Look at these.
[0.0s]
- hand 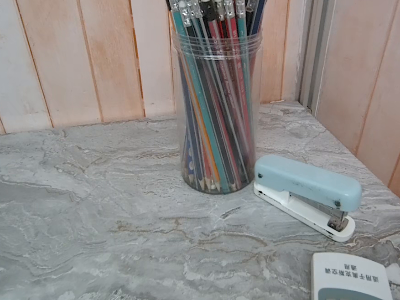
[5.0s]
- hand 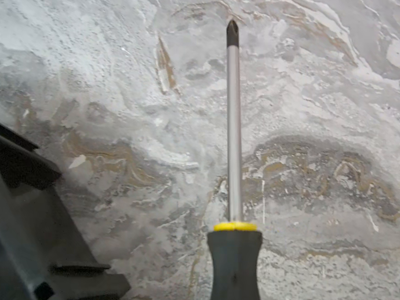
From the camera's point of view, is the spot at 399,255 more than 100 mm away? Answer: yes
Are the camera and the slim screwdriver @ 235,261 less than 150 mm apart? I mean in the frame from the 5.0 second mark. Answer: yes
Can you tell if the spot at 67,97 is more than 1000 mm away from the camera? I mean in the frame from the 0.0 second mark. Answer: no
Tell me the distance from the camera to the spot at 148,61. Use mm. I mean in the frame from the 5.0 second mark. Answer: 254 mm
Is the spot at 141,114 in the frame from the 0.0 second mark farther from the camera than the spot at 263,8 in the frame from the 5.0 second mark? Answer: yes
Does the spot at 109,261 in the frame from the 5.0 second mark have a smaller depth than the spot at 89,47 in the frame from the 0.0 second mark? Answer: yes
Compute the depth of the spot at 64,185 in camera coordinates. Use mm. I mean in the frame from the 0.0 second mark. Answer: 351 mm
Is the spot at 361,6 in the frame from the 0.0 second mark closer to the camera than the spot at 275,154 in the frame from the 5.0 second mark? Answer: no
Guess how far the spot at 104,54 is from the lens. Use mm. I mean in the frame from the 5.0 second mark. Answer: 264 mm
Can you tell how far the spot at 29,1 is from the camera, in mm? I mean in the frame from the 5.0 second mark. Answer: 299 mm
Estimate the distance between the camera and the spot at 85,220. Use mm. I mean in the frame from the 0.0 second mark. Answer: 306 mm
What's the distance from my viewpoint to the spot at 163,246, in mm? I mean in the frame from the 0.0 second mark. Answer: 273 mm
